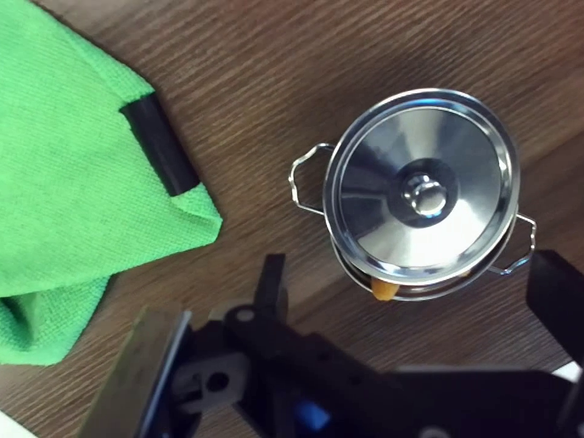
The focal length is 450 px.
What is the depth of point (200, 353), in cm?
10.7
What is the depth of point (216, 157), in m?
0.233
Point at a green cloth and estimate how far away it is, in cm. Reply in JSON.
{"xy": [55, 183], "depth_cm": 22.2}
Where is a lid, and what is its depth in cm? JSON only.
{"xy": [421, 188], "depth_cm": 20.5}
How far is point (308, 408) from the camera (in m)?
0.094
